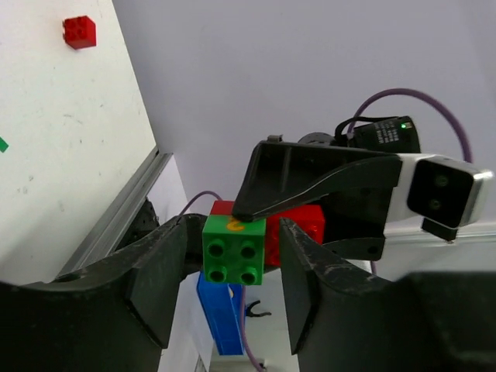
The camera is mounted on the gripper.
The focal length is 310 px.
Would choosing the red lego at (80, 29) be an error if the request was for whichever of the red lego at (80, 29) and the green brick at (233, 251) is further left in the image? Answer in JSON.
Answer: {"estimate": "no"}
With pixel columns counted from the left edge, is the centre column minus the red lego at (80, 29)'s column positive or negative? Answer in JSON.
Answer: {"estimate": "positive"}
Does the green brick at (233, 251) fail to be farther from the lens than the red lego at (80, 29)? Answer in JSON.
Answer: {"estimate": "yes"}
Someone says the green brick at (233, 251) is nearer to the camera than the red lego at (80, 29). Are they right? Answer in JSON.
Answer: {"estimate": "yes"}
